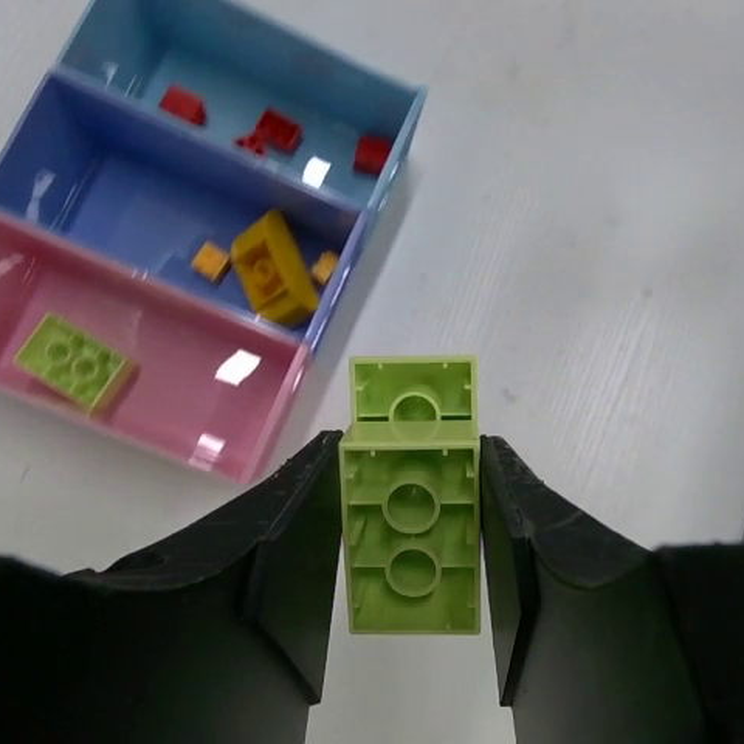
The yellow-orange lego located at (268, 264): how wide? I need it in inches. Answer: ~1.5in.
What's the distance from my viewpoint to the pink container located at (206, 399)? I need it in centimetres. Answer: ~34.9cm.
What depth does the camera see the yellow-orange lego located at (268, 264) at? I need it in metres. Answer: ~0.338m.
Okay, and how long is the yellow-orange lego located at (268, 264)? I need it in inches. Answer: ~2.4in.
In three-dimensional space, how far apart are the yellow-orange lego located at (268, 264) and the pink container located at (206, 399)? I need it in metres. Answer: ~0.086m.
